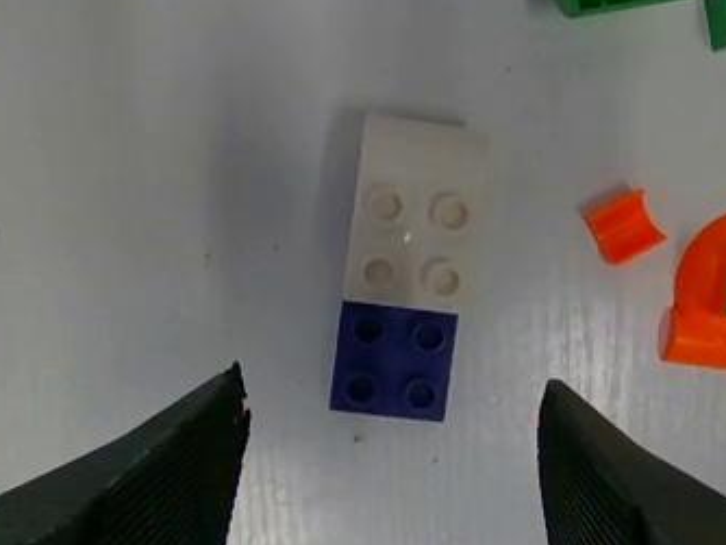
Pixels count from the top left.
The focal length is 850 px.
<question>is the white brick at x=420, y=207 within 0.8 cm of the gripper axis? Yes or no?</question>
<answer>no</answer>
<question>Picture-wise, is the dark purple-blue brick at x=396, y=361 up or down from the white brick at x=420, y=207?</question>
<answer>down</answer>
